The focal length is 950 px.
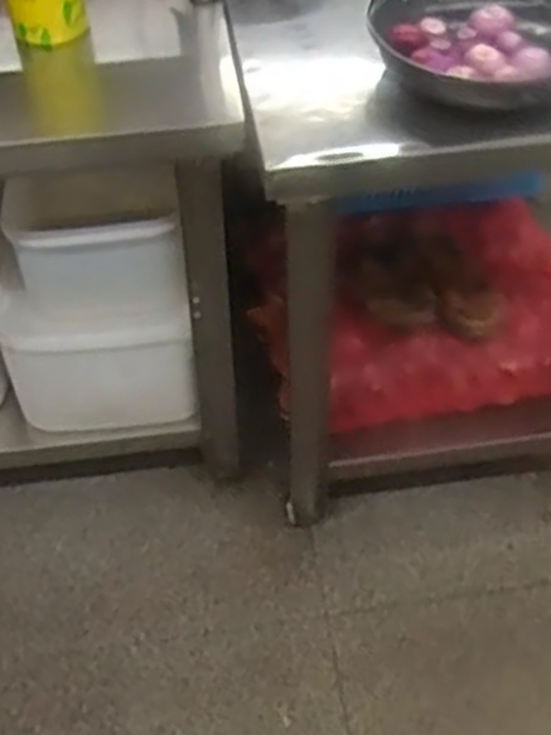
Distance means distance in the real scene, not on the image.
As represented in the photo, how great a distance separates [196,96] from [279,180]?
0.389 m

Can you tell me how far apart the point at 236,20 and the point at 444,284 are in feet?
1.734

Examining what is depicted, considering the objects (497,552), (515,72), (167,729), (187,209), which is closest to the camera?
(515,72)

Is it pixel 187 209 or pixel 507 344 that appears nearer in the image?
pixel 187 209

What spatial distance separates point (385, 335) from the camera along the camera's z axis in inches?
57.80

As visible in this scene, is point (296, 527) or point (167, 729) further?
point (296, 527)

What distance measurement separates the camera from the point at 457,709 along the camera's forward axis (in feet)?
4.688

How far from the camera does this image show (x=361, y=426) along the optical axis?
1.505 meters

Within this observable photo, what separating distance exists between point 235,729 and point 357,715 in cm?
17.7

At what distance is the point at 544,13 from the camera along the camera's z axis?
115.9 centimetres

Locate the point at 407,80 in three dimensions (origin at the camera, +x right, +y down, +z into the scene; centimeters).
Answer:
(15.7, -34.0, 109.8)

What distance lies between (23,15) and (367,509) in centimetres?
94.8

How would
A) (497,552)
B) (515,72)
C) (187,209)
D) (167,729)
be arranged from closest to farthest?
(515,72)
(187,209)
(167,729)
(497,552)

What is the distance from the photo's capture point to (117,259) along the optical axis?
1369 millimetres

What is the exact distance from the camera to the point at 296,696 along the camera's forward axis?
1449mm

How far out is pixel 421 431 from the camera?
1.521 metres

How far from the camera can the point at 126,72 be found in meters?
1.348

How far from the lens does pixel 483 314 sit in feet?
4.748

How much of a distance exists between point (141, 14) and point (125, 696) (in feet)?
3.484

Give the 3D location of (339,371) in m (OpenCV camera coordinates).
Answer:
(0.100, 0.004, 1.491)

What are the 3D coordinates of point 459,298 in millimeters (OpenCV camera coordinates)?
(288, -110, 1485)

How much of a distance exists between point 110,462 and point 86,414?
0.121m
